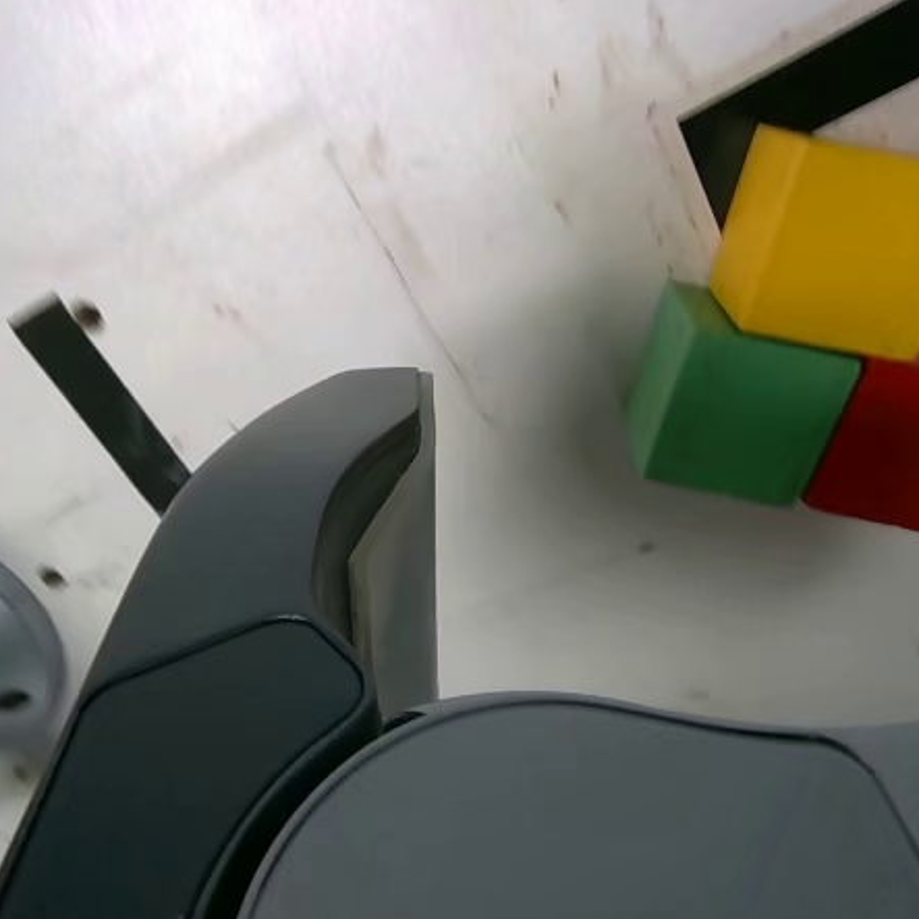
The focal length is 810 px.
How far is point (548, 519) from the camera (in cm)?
25.6
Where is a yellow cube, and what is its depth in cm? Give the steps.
Location: (847, 241)
Opposite edges: (828, 350), (872, 147)
Size in the image = sqrt((872 - 828)**2 + (350 - 147)**2) = 208 px
True size ~ 4.3 cm
Depth = focal length * true size / size in the image = 810 * 4.3 / 208 = 16.7 cm
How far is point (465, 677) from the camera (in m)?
0.29
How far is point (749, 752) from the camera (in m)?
0.06
